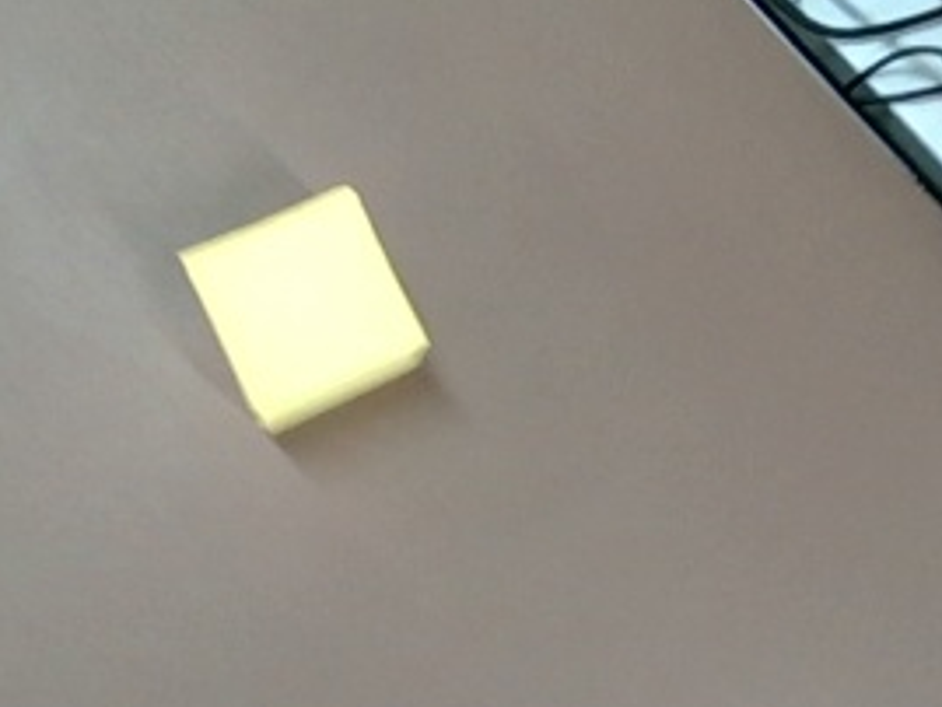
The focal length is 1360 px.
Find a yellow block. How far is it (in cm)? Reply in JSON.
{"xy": [299, 292], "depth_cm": 46.4}
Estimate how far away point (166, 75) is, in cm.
52.1
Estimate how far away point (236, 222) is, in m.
0.522
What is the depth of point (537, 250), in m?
0.541
